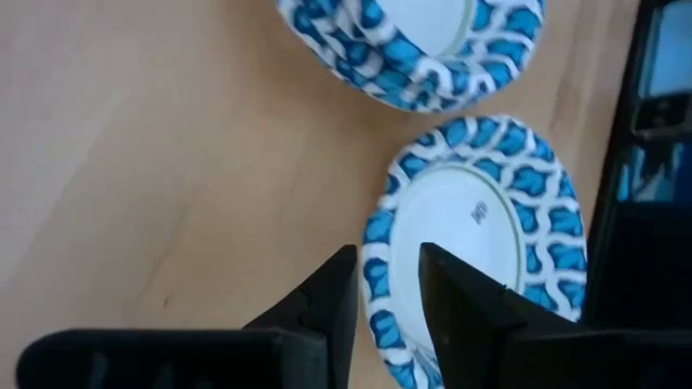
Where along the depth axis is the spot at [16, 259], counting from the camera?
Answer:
Approximately 13.8 cm.
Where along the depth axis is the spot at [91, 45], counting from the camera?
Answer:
Approximately 15.1 cm.
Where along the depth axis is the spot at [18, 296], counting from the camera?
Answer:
Approximately 13.8 cm.
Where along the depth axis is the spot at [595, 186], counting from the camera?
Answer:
Approximately 34.2 cm.
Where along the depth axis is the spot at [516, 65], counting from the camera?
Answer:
Approximately 18.8 cm.
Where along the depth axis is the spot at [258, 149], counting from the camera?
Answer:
Approximately 18.5 cm.
